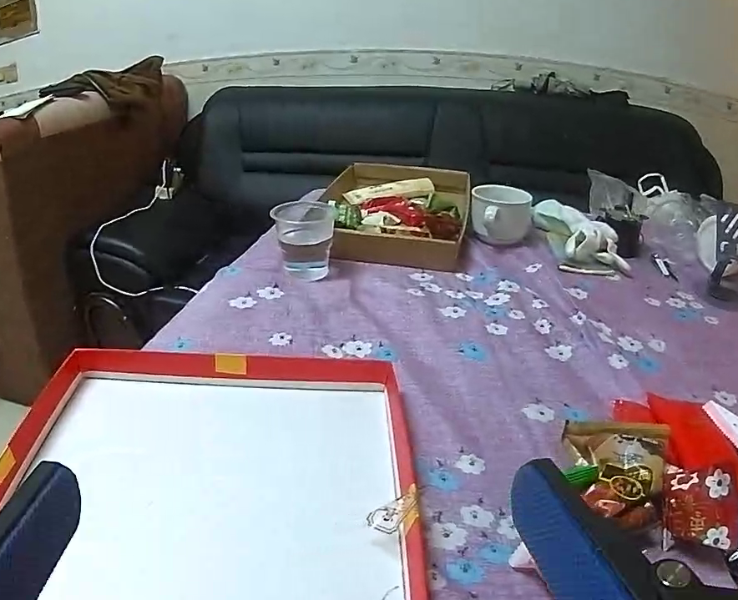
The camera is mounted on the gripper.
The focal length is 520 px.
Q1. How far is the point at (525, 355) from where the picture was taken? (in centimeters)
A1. Maybe 46.1 centimetres.

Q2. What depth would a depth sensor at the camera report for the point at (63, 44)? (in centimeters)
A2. It's roughly 180.3 centimetres from the lens.

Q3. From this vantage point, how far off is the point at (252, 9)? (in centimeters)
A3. It's roughly 168.5 centimetres from the lens.

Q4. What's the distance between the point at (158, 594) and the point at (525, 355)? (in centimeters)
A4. Best guess: 36.2 centimetres.

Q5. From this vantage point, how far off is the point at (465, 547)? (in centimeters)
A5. Maybe 28.1 centimetres.

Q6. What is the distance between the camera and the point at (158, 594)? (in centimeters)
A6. Maybe 22.8 centimetres.

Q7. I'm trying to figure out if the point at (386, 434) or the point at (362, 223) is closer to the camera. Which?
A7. It's the point at (386, 434).

